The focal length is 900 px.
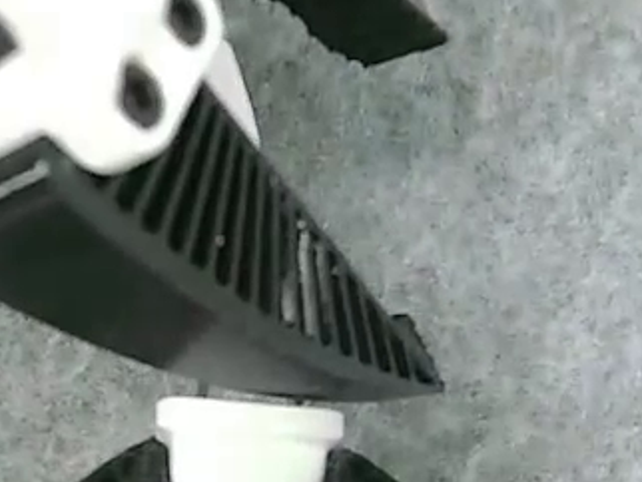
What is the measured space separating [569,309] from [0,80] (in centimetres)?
21.1

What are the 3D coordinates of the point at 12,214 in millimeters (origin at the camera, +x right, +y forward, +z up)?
(-27, 77, 2)

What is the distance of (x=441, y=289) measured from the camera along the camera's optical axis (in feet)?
0.80

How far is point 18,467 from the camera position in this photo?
208mm

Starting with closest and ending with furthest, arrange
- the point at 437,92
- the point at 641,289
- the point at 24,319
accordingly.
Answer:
the point at 24,319
the point at 437,92
the point at 641,289

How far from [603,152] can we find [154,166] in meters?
0.20

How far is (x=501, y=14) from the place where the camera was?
0.24 metres

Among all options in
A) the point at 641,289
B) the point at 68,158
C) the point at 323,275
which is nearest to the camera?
the point at 68,158

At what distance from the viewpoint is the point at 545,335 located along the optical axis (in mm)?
254

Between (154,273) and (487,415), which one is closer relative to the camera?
(154,273)

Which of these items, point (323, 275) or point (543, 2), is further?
point (543, 2)

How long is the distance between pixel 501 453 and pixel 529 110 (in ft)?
0.31

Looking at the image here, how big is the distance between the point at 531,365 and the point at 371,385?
0.16 meters

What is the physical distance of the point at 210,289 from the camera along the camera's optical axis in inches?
3.31

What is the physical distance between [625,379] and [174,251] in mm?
215

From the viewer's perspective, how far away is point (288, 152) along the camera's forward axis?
0.741 feet

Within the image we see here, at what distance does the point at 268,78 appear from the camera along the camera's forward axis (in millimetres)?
223

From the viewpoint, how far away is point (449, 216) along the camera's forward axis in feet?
0.79

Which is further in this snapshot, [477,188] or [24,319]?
[477,188]

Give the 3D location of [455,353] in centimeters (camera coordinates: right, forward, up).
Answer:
(3.7, 24.5, -3.1)

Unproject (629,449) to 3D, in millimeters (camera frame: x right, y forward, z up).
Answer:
(93, 269, -63)

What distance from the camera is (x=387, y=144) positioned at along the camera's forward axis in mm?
234
